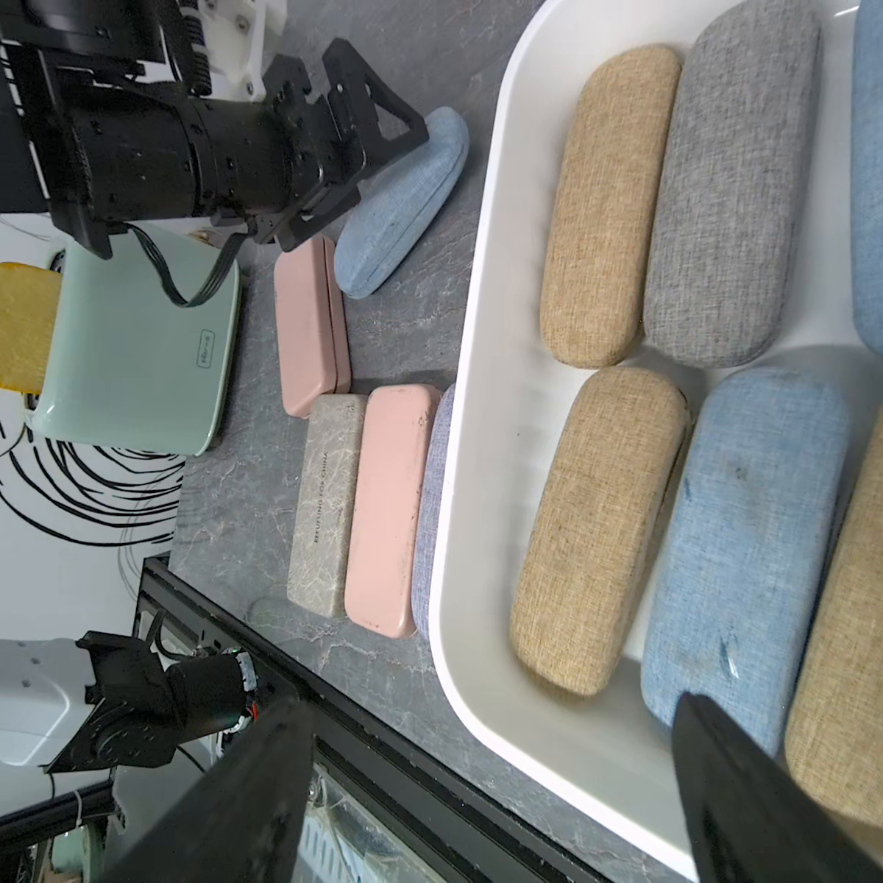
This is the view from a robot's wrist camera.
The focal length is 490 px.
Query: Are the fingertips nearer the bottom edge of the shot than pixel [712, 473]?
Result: Yes.
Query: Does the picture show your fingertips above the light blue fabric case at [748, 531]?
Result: No.
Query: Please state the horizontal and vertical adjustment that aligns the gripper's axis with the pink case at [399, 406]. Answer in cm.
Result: Left: 6.8 cm and down: 5.0 cm.
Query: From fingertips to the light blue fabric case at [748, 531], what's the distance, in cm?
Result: About 14.6 cm.
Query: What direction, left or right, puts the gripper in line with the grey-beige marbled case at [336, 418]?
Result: Left.
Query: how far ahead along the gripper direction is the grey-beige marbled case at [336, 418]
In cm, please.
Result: About 29.3 cm.
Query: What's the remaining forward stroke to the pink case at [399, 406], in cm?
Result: About 26.2 cm.
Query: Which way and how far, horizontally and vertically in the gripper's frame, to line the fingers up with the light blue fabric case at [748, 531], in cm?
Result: Right: 10.2 cm and down: 3.1 cm.
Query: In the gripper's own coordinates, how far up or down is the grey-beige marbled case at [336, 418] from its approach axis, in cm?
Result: Down: 7.2 cm.
